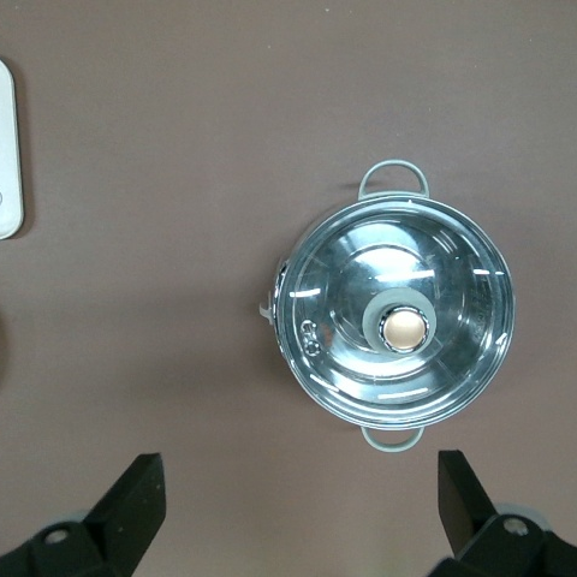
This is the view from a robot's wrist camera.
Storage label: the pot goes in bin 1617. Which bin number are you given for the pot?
Bin 1617
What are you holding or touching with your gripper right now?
Nothing
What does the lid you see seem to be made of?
The lid seems to be made of clear glass with a metal rim.
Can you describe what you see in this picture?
A lidded pot with loop handles sits on a plain brownish surface, with a white object partly visible at the left edge and two black gripper fingers at the bottom.
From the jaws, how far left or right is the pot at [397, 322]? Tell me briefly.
It's 7.2 centimeters right.
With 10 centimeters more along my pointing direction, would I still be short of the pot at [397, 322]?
yes
